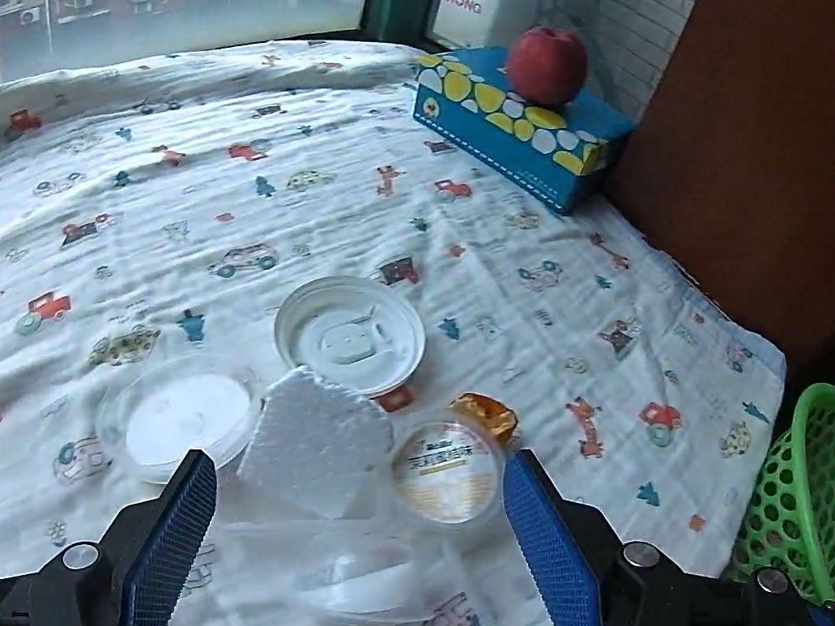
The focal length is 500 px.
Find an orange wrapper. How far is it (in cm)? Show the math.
Pixel: (487, 414)
Edge pixels: (460, 394), (514, 433)
Size in pixels = √((514 - 460)² + (433 - 394)²) = 67 px
True size ≈ 3.8 cm
Distance from the camera = focal length · true size / size in pixels = 500 · 3.8 / 67 = 28.4 cm
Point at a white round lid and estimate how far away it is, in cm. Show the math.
Pixel: (351, 339)
Edge pixels: (284, 302), (421, 361)
Size in pixels = √((421 - 284)² + (361 - 302)²) = 149 px
True size ≈ 9.8 cm
Distance from the camera = focal length · true size / size in pixels = 500 · 9.8 / 149 = 32.9 cm
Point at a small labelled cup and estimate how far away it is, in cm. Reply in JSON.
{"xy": [447, 477], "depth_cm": 24.9}
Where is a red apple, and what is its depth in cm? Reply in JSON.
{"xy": [547, 55], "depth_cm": 40.9}
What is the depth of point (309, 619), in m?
0.219
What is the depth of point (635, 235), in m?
0.463
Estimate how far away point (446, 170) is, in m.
0.492
